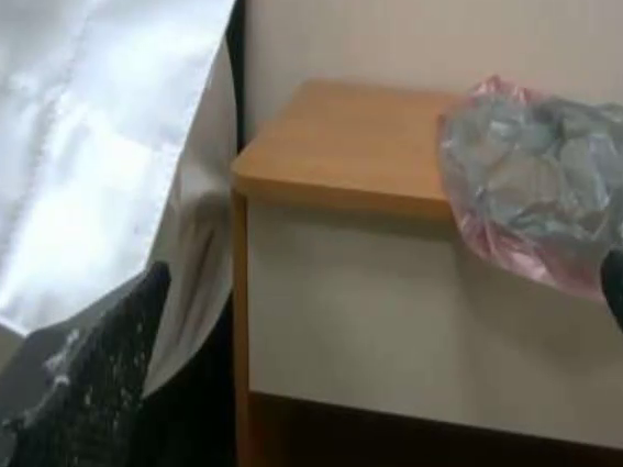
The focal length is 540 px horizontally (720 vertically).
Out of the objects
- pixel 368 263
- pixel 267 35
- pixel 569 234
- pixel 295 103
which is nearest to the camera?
pixel 569 234

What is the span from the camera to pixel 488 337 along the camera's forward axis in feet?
1.51

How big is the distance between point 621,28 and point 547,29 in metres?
0.09

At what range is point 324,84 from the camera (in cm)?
71.0

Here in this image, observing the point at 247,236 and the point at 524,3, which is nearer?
the point at 247,236

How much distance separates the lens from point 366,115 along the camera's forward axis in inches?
23.32

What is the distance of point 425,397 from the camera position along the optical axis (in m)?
0.49

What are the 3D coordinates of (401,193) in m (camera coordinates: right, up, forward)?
(0.073, 0.024, 0.425)

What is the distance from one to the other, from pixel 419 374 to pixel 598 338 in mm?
154

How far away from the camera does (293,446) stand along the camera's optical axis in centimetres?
74.2

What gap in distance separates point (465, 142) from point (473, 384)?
0.16 meters

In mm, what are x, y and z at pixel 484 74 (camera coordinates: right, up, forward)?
(232, 160, 702)

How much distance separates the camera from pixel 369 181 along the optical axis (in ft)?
1.45

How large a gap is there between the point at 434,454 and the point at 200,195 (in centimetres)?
45.6

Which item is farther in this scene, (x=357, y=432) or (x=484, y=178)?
(x=357, y=432)

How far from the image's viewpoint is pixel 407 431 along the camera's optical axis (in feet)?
2.58

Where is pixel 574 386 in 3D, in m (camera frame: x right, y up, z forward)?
(0.231, -0.101, 0.457)

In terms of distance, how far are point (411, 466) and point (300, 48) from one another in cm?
45.8

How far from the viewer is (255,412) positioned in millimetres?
554

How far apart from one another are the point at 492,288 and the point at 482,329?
0.097 feet

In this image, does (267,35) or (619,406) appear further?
(267,35)

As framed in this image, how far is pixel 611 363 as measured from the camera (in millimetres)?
443

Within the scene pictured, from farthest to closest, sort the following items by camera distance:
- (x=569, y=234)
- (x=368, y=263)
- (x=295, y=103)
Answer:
(x=295, y=103) > (x=368, y=263) > (x=569, y=234)
